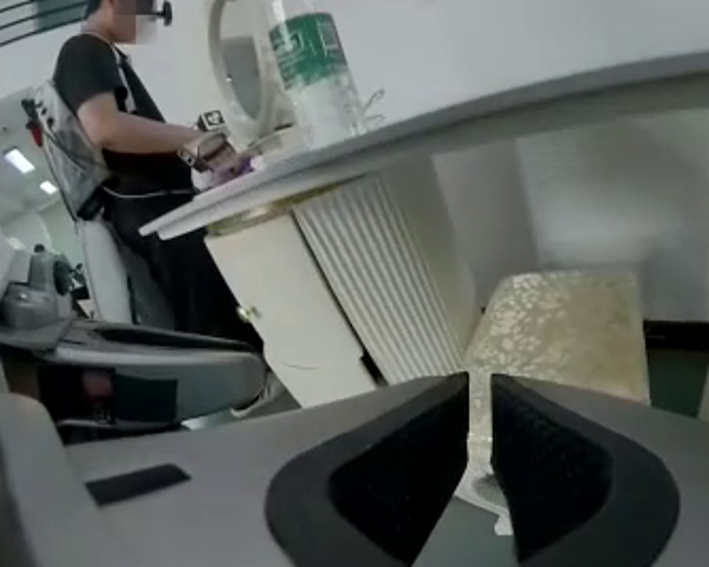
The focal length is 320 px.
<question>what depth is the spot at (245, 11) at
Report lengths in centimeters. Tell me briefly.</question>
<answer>The spot at (245, 11) is at a depth of 110.5 centimeters.</answer>
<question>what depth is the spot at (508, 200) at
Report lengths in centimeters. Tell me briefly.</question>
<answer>The spot at (508, 200) is at a depth of 70.0 centimeters.</answer>
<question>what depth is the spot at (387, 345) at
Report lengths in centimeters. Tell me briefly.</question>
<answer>The spot at (387, 345) is at a depth of 47.9 centimeters.</answer>
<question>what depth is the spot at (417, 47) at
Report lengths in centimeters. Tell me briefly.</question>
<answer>The spot at (417, 47) is at a depth of 65.7 centimeters.</answer>
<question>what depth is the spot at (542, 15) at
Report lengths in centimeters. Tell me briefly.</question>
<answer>The spot at (542, 15) is at a depth of 41.3 centimeters.</answer>
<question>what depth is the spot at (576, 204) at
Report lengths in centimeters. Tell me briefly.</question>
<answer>The spot at (576, 204) is at a depth of 57.3 centimeters.</answer>
